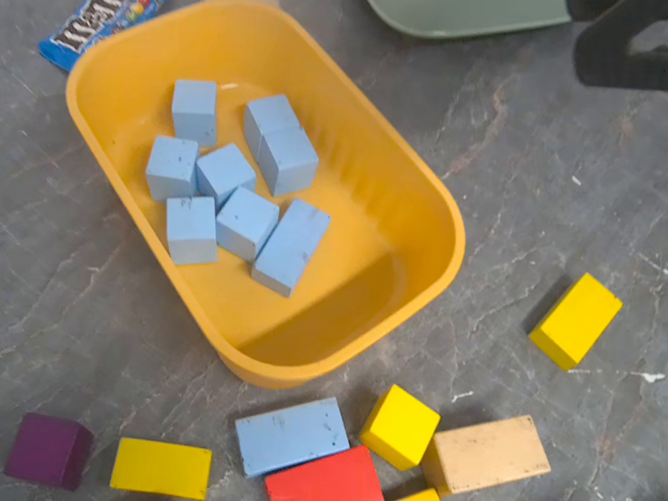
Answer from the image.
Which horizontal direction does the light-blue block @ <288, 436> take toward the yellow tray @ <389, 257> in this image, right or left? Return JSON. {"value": "right"}
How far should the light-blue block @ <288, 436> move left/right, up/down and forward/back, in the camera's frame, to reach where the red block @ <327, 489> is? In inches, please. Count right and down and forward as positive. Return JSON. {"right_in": 0.8, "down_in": 1.0, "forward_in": -0.4}
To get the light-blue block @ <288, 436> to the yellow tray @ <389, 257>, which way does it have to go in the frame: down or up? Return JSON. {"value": "up"}
